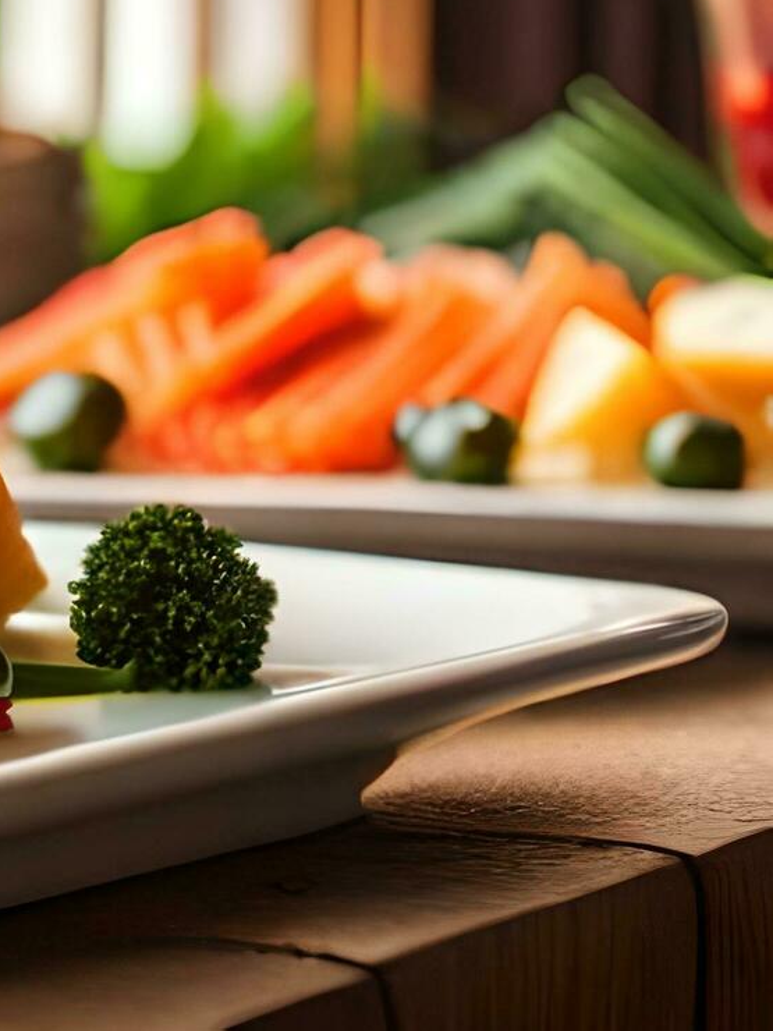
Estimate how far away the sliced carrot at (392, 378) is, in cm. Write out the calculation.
Edges: (298, 472), (475, 294)
Real size ≈ 5.1 cm
Size in pixels = sqrt((475 - 298)^2 + (472 - 294)^2) = 251 px
Focal length ≈ 5470 px
Depth = focal length * real size / size in pixels = 5470 * 5.1 / 251 = 111.1 cm
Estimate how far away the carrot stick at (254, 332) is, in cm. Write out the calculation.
Edges: (134, 404), (382, 254)
Real size ≈ 6.2 cm
Size in pixels = sqrt((382 - 134)^2 + (404 - 254)^2) = 290 px
Depth = focal length * real size / size in pixels = 5470 * 6.2 / 290 = 116.9 cm
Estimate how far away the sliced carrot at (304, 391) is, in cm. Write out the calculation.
Edges: (358, 322), (262, 473)
Real size ≈ 3.7 cm
Size in pixels = sqrt((358 - 262)^2 + (473 - 322)^2) = 179 px
Depth = focal length * real size / size in pixels = 5470 * 3.7 / 179 = 113.1 cm
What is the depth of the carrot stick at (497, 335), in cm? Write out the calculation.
Edges: (564, 235), (428, 405)
Real size ≈ 4.5 cm
Size in pixels = sqrt((564 - 428)^2 + (405 - 235)^2) = 218 px
Depth = focal length * real size / size in pixels = 5470 * 4.5 / 218 = 112.9 cm
